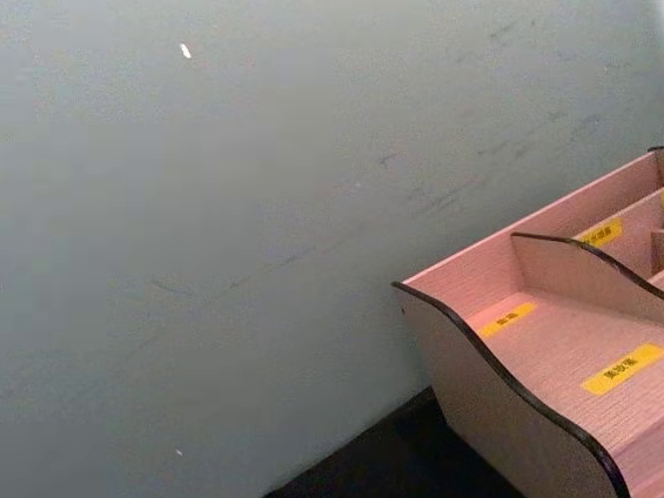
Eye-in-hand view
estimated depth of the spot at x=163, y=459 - 376 mm.
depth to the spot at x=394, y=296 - 424 mm.
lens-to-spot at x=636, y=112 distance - 475 mm.
